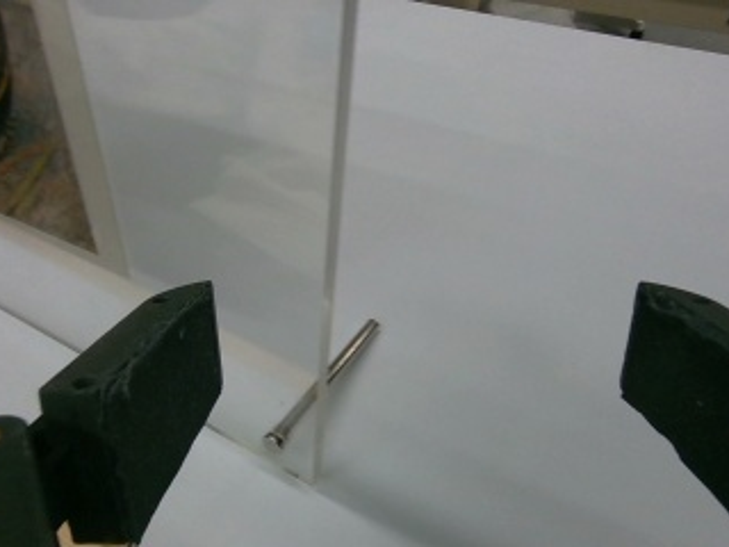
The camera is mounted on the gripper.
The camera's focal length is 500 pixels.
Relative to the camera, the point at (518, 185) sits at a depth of 11.0 inches.
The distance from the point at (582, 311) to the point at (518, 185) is 3.7 inches.
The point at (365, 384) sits 7.5 inches from the camera.
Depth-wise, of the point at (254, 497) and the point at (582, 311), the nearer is the point at (254, 497).
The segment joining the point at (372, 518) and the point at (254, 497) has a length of 1.6 inches.
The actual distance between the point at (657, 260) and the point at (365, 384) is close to 6.2 inches.
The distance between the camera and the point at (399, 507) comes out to 6.3 inches.
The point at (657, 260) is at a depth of 9.3 inches.
